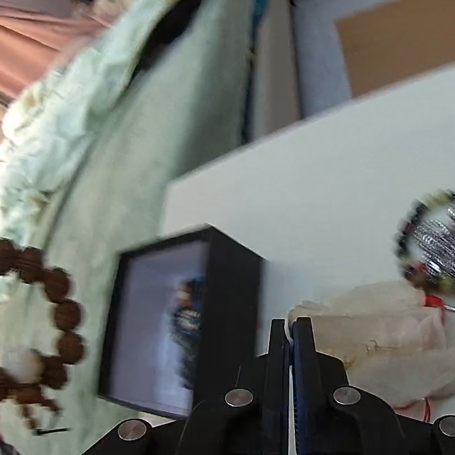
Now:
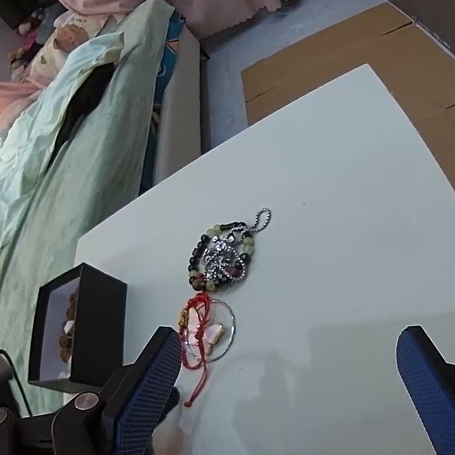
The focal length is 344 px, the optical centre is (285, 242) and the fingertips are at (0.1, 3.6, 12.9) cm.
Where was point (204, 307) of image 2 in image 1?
[434, 316]
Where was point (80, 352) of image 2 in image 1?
[205, 356]
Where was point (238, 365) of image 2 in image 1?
out of view
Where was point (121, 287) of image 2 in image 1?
[255, 263]
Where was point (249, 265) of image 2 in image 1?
out of view
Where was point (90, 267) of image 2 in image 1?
[219, 232]
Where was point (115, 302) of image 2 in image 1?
[248, 285]
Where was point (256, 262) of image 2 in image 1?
out of view
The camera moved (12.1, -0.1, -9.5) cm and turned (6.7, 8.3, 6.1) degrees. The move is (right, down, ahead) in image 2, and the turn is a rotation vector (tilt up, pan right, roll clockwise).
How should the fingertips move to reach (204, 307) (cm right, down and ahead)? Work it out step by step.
In image 1: (434, 316)
Lens distortion: large, but it has little effect on this depth
Corrected for the turn = (434, 316) rotated by (-6.7, -8.3, -6.1) degrees = (390, 341)
Shift in x = 390 - 204 = 186 px
Pixels from centre = 390 - 285 = 105 px
Depth = (focal length · move right - pixels from centre · move ahead) / shift = (344 · 12.1 - 105 · (-9.5)) / 186 = (4162.4 - (-997.5)) / 186 = 5159.9 / 186 = 27.7 cm
Right of the camera ≈ -6.8 cm
Down from the camera ≈ 5.4 cm
Offset = (right, down, depth) - fingertips = (-6.8, 5.4, 27.7) - (0.1, 3.6, 12.9) = (-6.9, 1.8, 14.8) cm
Between the fingers? no
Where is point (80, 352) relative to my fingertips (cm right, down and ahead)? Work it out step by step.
In image 1: (205, 356)
Lens distortion: too large to triangulate
Depth by eye ≈ 25.0 cm
Right of the camera ≈ -17.9 cm
Down from the camera ≈ 9.6 cm
Offset = (right, down, depth) - fingertips = (-17.9, 9.6, 25.0) - (0.1, 3.6, 12.9) = (-18.0, 6.0, 12.1) cm
Between the fingers? no
